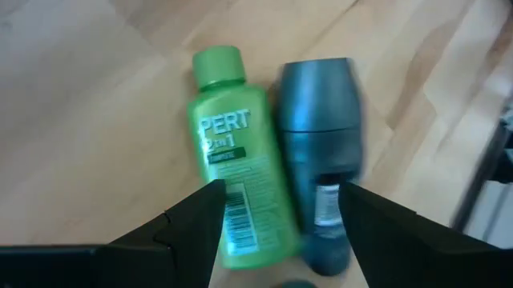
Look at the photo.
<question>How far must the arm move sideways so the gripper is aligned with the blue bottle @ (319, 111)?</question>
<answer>Right: 19 millimeters</answer>
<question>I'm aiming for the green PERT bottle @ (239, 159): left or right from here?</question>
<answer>Left</answer>
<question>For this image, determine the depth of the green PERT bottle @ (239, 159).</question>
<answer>117 millimeters</answer>
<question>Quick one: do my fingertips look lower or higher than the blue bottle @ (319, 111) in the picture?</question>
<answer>Lower</answer>
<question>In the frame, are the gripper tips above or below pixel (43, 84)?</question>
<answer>Below</answer>
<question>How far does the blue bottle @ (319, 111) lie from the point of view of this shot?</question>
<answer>127 millimeters</answer>
